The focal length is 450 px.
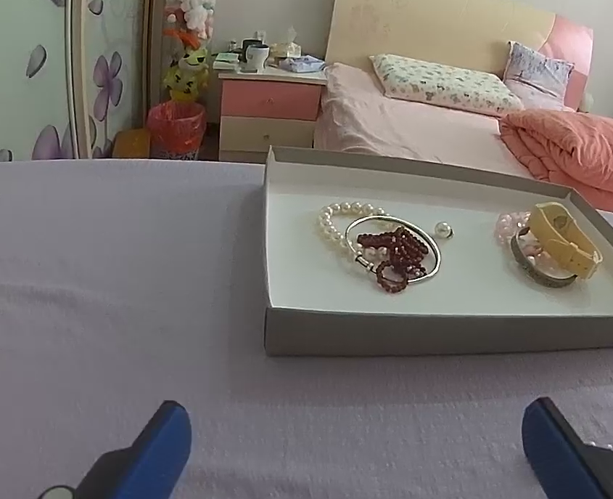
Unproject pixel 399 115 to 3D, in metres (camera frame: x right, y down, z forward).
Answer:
(0.338, -0.507, 1.601)

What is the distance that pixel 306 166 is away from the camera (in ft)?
1.298

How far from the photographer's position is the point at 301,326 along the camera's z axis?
22.6cm

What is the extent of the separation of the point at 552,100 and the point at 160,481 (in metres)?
2.446

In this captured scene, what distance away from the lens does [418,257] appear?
12.56 inches

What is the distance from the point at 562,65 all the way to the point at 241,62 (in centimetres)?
166.7

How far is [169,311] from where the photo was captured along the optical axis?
0.851 ft

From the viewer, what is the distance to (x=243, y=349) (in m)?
0.242

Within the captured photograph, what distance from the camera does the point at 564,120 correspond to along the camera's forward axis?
127.1 centimetres

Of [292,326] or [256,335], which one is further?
[256,335]

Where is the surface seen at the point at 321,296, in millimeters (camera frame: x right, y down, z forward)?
(10, 30, 284)

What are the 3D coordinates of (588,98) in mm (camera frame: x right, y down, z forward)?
(1663, -961, 2193)

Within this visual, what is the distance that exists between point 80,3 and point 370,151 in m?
1.041

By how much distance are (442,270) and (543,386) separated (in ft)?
0.386

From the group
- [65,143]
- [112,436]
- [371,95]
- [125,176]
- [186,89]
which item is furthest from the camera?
[186,89]

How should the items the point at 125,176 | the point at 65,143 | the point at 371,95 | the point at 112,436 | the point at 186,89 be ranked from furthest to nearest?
the point at 186,89 → the point at 371,95 → the point at 65,143 → the point at 125,176 → the point at 112,436

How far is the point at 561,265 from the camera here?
1.055ft

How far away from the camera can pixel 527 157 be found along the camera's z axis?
1409 mm

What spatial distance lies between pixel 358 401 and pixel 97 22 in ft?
5.308

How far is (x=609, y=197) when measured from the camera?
1.171 m

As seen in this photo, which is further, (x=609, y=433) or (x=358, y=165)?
(x=358, y=165)

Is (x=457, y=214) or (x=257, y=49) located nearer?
(x=457, y=214)

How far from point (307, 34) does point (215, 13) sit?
469 mm
